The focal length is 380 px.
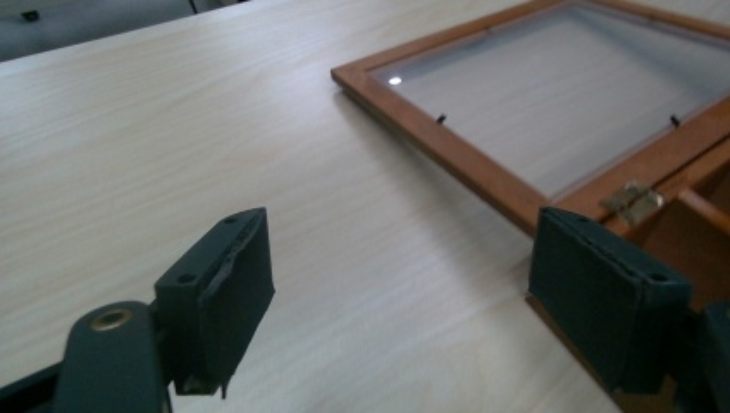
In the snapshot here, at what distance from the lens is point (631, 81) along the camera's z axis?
0.961ft

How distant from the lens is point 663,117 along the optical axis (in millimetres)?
269

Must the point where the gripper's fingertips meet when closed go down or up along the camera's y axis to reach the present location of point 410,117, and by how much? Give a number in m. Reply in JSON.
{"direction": "up", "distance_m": 0.060}

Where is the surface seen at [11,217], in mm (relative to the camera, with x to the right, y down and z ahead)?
(-198, 6, 207)

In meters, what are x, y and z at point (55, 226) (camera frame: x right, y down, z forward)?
(-0.171, 0.011, 0.205)

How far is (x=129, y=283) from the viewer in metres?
0.187

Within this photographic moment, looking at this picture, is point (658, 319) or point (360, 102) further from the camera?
point (360, 102)

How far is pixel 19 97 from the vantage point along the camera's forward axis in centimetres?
26.5

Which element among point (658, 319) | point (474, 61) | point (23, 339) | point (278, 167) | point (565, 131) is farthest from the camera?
point (474, 61)

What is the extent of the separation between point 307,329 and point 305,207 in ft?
0.231

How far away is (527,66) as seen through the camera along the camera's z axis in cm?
30.1

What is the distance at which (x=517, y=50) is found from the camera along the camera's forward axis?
0.312m

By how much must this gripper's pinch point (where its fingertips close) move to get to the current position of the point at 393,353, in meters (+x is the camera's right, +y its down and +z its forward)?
(0.003, 0.060, 0.058)

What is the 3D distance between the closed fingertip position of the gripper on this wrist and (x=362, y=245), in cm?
9.1

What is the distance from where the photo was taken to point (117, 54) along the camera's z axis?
297 millimetres

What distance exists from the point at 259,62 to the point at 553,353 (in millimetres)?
278

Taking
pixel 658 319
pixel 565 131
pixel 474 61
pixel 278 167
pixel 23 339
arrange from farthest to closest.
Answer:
1. pixel 474 61
2. pixel 565 131
3. pixel 278 167
4. pixel 23 339
5. pixel 658 319

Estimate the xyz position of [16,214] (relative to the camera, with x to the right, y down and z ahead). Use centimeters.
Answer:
(-19.7, 0.4, 20.9)

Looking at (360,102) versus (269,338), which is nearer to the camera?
(269,338)

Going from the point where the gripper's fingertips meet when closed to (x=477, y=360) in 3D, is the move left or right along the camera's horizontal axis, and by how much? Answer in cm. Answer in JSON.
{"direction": "right", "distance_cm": 4.2}

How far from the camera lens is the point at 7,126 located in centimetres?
24.8

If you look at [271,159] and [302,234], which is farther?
[271,159]

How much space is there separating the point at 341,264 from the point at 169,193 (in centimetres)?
11.2

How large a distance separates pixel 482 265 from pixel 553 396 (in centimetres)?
6.6

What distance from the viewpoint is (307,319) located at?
0.179m

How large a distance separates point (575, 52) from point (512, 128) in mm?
121

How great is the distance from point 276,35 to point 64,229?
0.214 m
